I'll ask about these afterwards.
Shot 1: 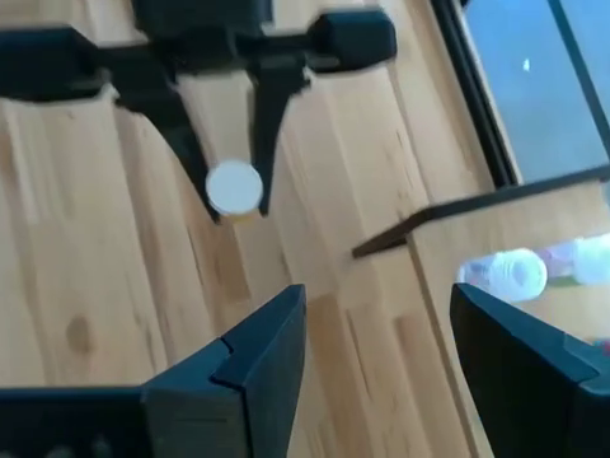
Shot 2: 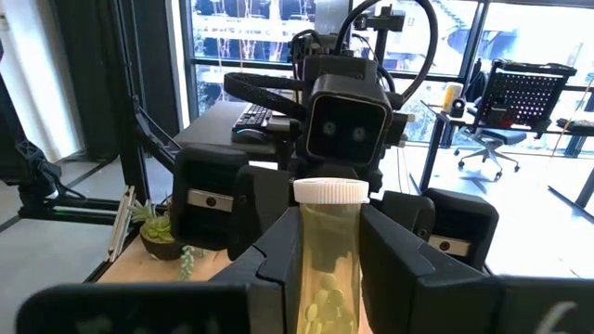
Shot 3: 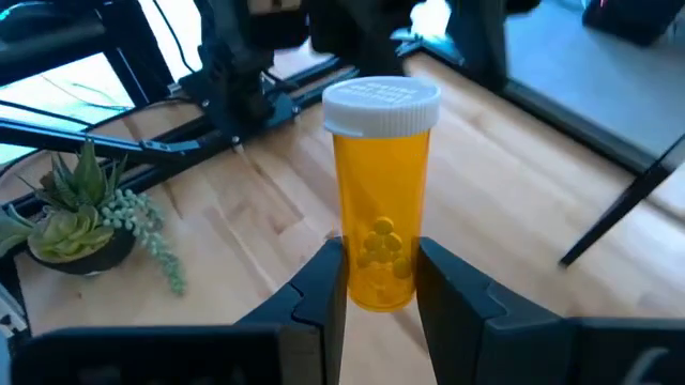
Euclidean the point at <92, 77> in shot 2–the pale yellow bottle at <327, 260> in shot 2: 334.1 centimeters
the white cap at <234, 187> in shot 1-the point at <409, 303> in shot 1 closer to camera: the white cap at <234, 187> in shot 1
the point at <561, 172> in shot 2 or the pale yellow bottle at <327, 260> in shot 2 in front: the pale yellow bottle at <327, 260> in shot 2
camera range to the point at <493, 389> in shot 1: 8.0 centimeters
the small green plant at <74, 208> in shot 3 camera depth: 37.7 centimeters
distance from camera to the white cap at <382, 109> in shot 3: 7.7 centimeters
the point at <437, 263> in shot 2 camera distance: 6.5 centimeters
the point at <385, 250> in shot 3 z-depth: 9.4 centimeters
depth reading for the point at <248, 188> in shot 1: 19.4 centimeters
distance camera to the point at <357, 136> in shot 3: 8.1 centimeters
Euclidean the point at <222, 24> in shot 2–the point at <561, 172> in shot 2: 398.0 centimeters
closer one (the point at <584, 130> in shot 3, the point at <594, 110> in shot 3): the point at <584, 130> in shot 3
